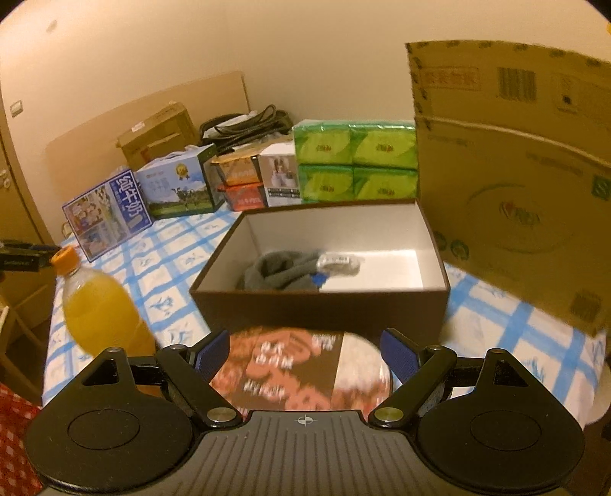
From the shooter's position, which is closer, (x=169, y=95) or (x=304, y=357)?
(x=304, y=357)

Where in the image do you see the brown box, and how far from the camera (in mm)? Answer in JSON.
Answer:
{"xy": [317, 305], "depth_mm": 339}

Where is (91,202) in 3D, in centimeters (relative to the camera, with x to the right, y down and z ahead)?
(-70.2, -20.1, 73.7)

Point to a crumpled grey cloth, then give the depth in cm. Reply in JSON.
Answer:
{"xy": [275, 271], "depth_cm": 53.2}

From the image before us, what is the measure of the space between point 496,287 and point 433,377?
457 mm

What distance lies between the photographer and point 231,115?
160.4 cm

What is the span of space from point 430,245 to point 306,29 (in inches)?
51.56

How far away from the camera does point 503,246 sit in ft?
1.235

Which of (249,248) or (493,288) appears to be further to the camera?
(249,248)

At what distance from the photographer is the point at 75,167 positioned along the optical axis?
116.8cm

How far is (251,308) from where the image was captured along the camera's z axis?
1.190 ft

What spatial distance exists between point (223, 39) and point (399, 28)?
1.293 m

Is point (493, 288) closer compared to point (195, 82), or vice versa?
point (493, 288)

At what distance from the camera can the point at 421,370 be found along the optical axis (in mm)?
77

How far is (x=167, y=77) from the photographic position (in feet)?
4.411

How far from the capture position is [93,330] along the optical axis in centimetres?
22.9

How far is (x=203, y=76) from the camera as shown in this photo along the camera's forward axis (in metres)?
1.480

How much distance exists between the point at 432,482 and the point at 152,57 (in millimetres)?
1996

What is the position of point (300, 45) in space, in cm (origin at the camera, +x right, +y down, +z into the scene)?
(-1.8, -109.9, 113.3)

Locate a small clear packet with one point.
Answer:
[340,261]
